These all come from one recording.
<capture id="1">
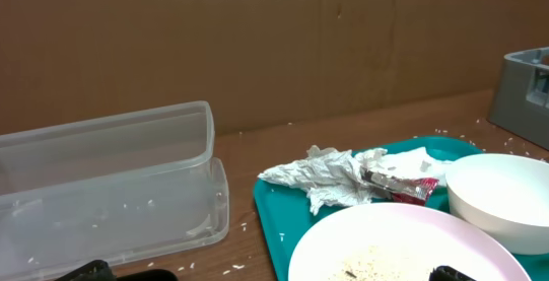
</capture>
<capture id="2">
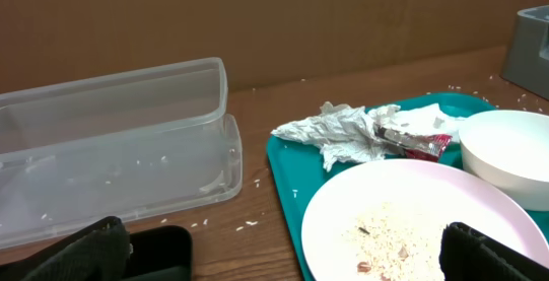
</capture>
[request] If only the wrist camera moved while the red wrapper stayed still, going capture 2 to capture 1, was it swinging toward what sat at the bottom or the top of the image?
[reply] The top.
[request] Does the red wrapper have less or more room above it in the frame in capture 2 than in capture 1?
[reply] Less.
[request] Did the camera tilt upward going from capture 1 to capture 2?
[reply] No.
